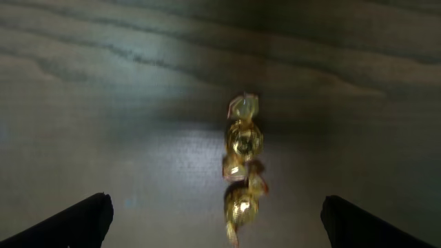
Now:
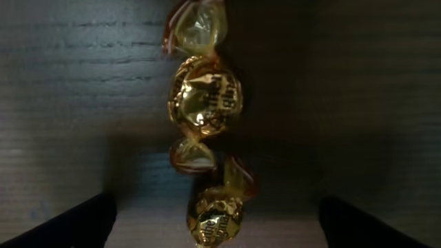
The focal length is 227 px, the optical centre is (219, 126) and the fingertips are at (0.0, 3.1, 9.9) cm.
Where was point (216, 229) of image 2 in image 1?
[243, 213]
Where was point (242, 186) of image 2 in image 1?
[259, 188]
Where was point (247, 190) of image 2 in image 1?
[261, 191]
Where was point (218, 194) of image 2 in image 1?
[244, 194]
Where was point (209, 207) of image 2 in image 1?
[239, 200]
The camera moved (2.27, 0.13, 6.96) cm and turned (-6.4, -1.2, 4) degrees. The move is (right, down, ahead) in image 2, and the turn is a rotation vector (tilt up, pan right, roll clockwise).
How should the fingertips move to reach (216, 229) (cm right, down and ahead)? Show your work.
Same point in image 1: (243, 213)
Lens distortion: small
Corrected for the turn = (243, 213) rotated by (6.4, 1.2, -4) degrees = (252, 183)
Disparity in y = 183 - 229 = -46 px
Pixels from centre = 183 - 126 = 57 px
Depth = (focal length * move down - pixels from centre * move ahead) / disparity = (227 * 0.13 - 57 * 6.96) / (-46) = (29.51 - 396.72) / (-46) = -367.21 / (-46) = 8.0 cm
Right of the camera = (x - centre x) * depth / focal length = (216 - 219) * 8.0 / 227 = -0.1 cm
Down from the camera = (y - centre y) * depth / focal length = (229 - 126) * 8.0 / 227 = 3.6 cm
From the fingertips = (right, down, depth) - fingertips = (-0.1, 3.6, 8.0) - (0.0, 3.1, 9.9) = (-0.1, 0.5, -1.9) cm
Between the fingers? yes
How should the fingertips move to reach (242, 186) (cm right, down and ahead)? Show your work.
Same point in image 1: (259, 188)
Lens distortion: small
Corrected for the turn = (259, 188) rotated by (6.4, 1.2, -4) degrees = (266, 159)
Disparity in y = 159 - 186 = -27 px
Pixels from centre = 159 - 126 = 33 px
Depth = (focal length * move down - pixels from centre * move ahead) / disparity = (227 * 0.13 - 33 * 6.96) / (-27) = (29.51 - 229.68) / (-27) = -200.17 / (-27) = 7.4 cm
Right of the camera = (x - centre x) * depth / focal length = (242 - 219) * 7.4 / 227 = 0.7 cm
Down from the camera = (y - centre y) * depth / focal length = (186 - 126) * 7.4 / 227 = 2.0 cm
From the fingertips = (right, down, depth) - fingertips = (0.7, 2.0, 7.4) - (0.0, 3.1, 9.9) = (0.7, -1.1, -2.5) cm
Between the fingers? no
